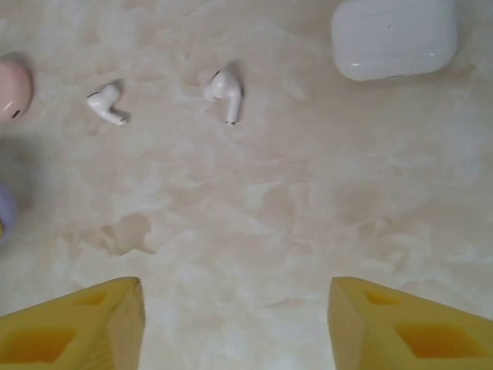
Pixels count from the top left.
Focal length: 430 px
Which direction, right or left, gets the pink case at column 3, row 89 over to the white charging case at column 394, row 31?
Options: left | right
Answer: right
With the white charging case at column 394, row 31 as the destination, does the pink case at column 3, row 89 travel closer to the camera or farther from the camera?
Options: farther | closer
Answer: closer
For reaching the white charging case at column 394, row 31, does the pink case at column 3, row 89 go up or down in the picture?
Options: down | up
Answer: up
